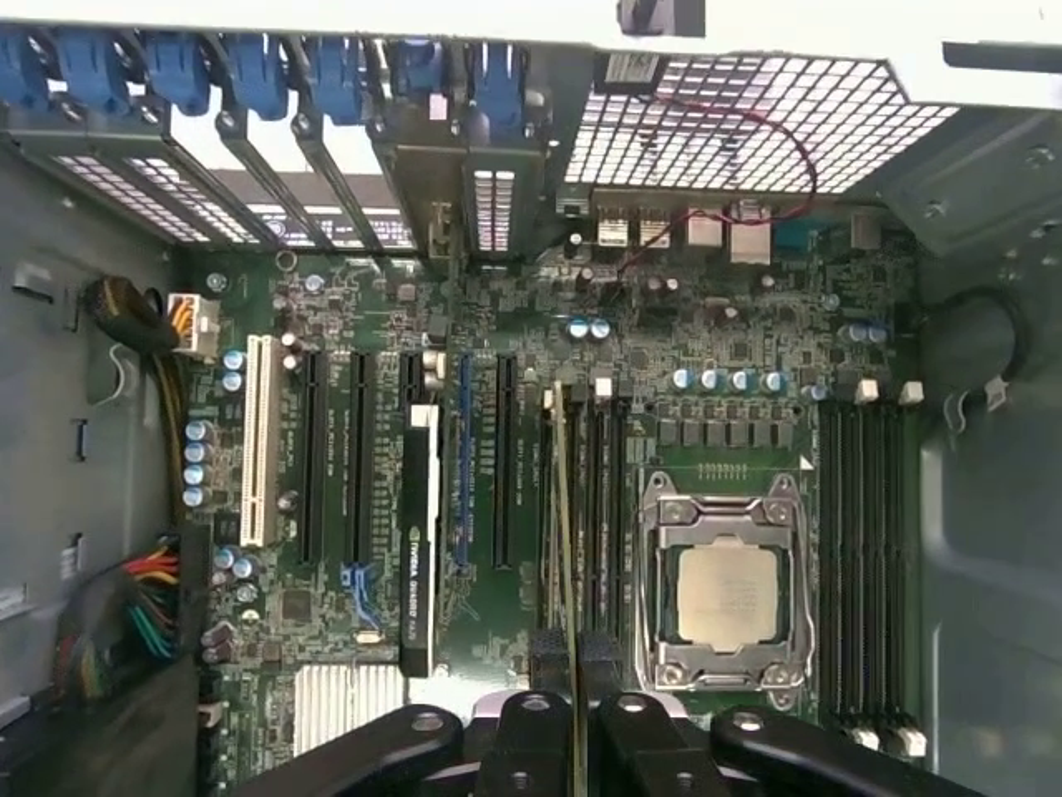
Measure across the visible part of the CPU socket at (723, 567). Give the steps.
True size ≈ 8.2 cm
Endpoints: (722, 689), (725, 496)
Size in the image = √((725 − 722)² + (689 − 496)²) = 193 px
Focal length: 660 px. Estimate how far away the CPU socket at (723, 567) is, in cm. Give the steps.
Distance = focal length × true size / size in the image = 660 × 8.2 / 193 = 28.0 cm
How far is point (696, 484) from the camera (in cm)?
28.8
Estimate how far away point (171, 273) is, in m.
0.273
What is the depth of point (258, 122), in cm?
17.6
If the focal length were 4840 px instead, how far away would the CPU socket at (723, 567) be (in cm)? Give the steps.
Distance = focal length × true size / size in the image = 4840 × 8.2 / 193 = 205.6 cm
